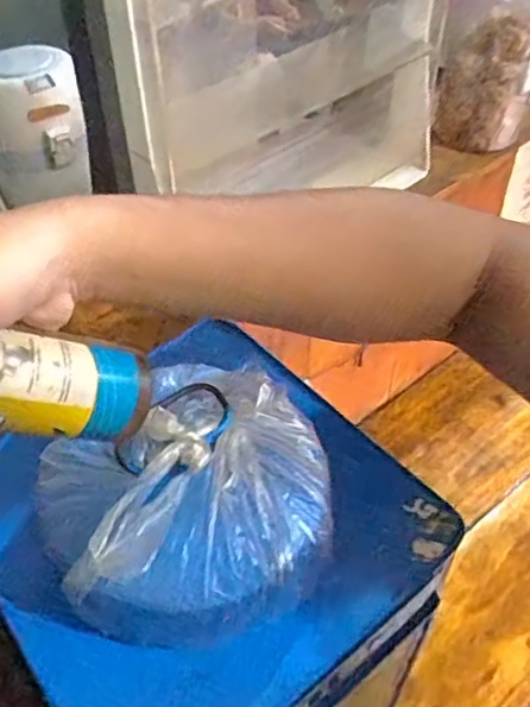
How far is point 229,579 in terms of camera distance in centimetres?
33.8

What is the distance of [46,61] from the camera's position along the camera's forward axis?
0.73 m

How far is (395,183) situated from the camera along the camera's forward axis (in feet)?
2.33

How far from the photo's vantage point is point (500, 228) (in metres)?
0.40

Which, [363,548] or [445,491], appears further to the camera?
[445,491]

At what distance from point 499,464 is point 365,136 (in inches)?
16.42

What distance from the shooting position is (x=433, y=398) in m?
0.89

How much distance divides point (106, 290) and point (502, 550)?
60.5 centimetres

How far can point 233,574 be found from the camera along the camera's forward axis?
0.34 metres

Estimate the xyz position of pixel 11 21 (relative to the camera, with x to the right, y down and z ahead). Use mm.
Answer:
(-645, -842, 1660)

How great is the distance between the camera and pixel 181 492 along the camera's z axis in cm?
34.8

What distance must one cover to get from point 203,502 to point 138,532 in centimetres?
3.7

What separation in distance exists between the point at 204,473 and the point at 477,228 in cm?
20.1

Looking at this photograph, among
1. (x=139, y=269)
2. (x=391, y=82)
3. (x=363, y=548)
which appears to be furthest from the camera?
(x=391, y=82)

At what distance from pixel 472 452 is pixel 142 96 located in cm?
58.7

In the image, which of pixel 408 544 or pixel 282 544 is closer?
pixel 282 544

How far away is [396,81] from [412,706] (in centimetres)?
56.5

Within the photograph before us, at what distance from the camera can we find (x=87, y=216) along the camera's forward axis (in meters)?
0.29

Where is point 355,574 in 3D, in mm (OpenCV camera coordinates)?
(48, 120, 383)

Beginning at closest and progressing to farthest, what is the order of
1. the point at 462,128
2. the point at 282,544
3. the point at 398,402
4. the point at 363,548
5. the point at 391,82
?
the point at 282,544
the point at 363,548
the point at 391,82
the point at 462,128
the point at 398,402

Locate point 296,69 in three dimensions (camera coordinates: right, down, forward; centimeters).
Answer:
(2.8, -26.7, 64.1)

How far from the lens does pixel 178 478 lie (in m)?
0.35

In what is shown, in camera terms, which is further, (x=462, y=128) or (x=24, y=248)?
(x=462, y=128)
